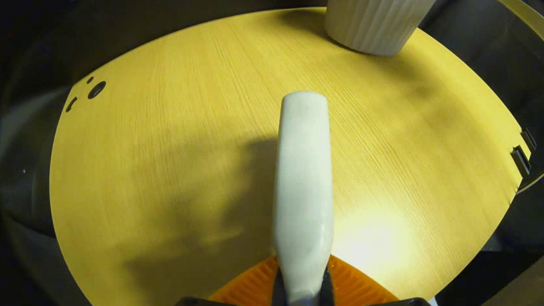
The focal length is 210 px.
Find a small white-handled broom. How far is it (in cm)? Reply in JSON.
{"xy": [302, 198], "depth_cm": 10.4}
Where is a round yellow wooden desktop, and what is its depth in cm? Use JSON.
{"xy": [159, 140], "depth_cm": 20.3}
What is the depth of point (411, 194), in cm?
21.9
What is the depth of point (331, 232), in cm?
10.2
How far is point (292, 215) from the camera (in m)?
0.101
